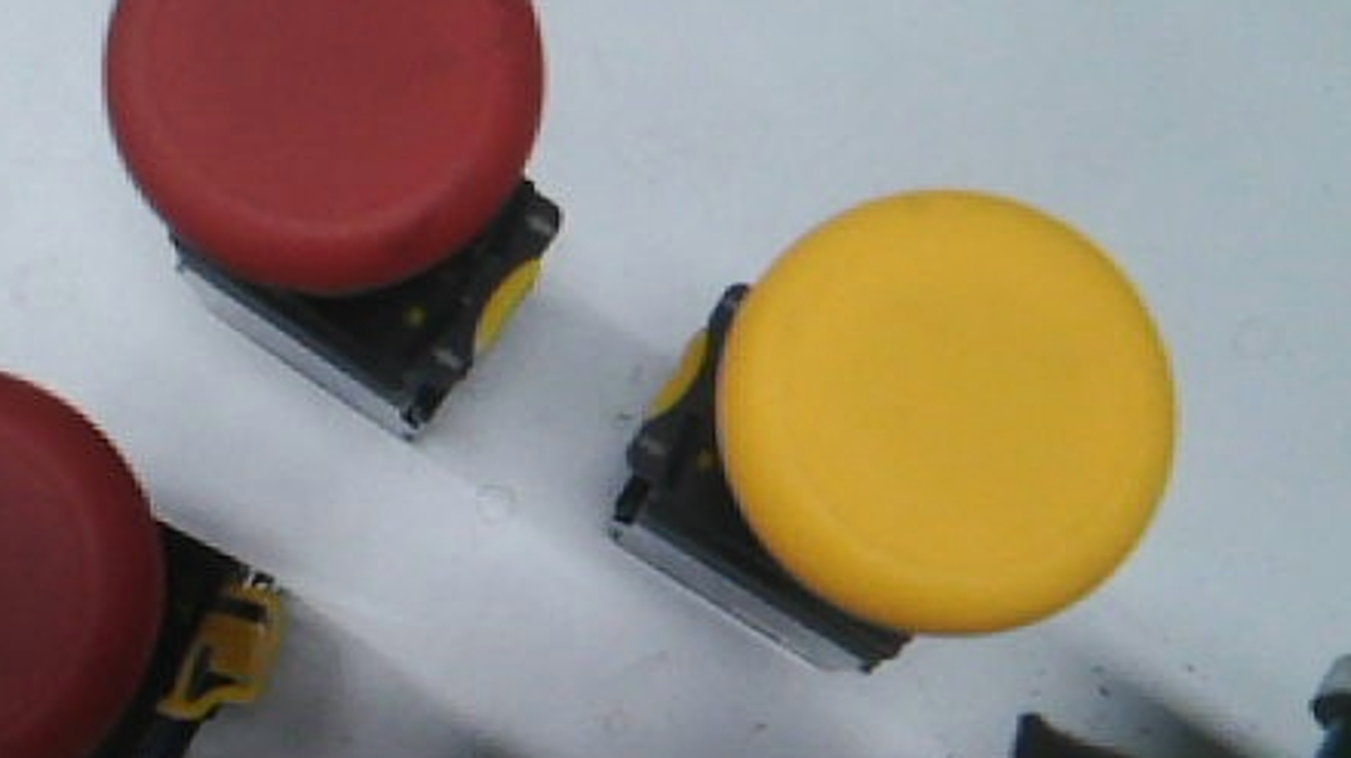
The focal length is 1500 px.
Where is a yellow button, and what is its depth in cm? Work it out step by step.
Pixel: (944, 394)
Edge pixels: (720, 411), (1171, 411)
Span in the image = 1171 - 720 = 451 px
True span ≈ 3.8 cm
Depth = focal length × true span / span in the image = 1500 × 3.8 / 451 = 12.6 cm
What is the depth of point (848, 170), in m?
0.209
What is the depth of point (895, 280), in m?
0.129
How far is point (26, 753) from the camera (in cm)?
12.2
